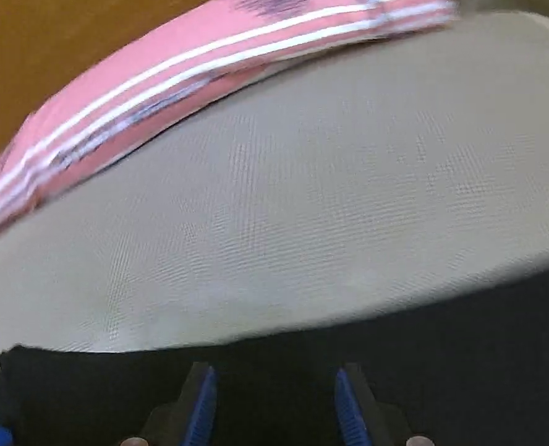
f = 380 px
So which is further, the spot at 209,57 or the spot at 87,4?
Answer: spot at 87,4
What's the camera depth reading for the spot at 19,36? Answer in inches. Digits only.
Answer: 17.8
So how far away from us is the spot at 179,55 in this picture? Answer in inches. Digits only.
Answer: 14.5
